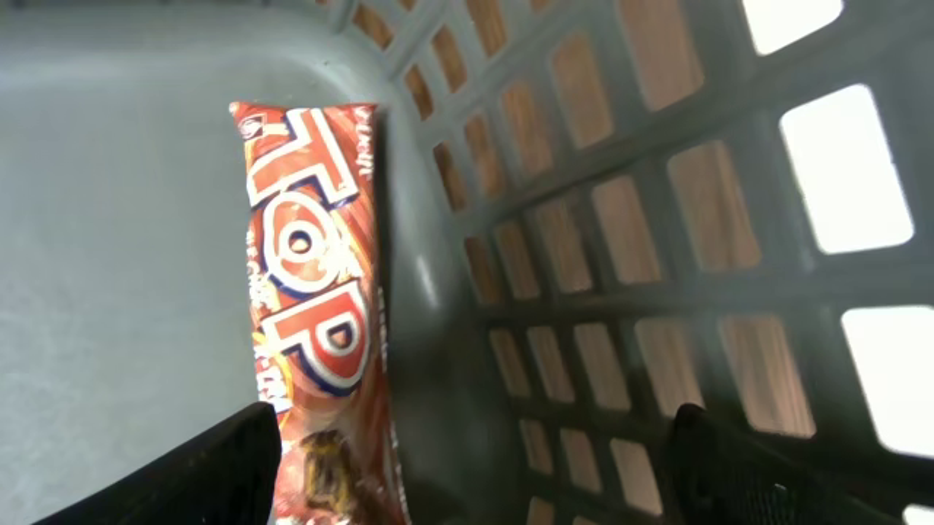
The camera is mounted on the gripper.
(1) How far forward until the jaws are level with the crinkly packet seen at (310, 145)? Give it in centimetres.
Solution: 8.3 centimetres
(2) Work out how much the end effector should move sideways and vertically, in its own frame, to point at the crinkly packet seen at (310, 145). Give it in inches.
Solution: left: 2.0 inches, up: 1.5 inches
